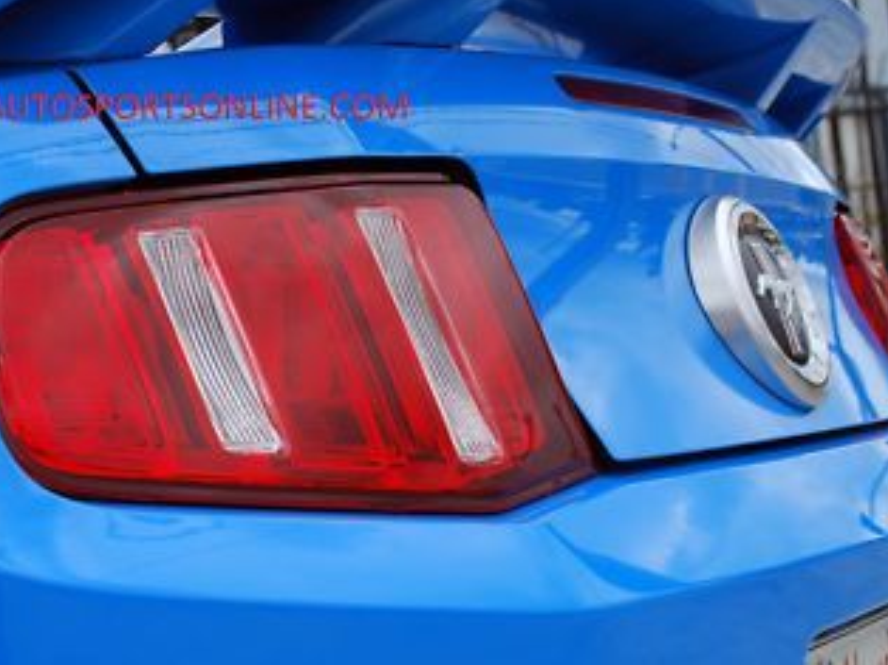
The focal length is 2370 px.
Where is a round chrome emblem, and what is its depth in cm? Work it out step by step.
Position in the image: (759, 298)
Opposite edges: (705, 202), (815, 403)
Apparent span = √((815 − 705)² + (403 − 202)²) = 229 px
True span ≈ 15.7 cm
Depth = focal length × true span / apparent span = 2370 × 15.7 / 229 = 162.5 cm
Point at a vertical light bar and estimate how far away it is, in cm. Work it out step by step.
Position in the image: (428, 338)
Opposite edges: (371, 210), (482, 462)
Apparent span = √((482 − 371)² + (462 − 210)²) = 275 px
True span ≈ 16.6 cm
Depth = focal length × true span / apparent span = 2370 × 16.6 / 275 = 143.1 cm
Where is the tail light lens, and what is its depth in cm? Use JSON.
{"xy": [272, 349], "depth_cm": 139.8}
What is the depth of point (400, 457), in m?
1.39
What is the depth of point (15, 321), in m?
1.38
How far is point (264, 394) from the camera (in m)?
1.39
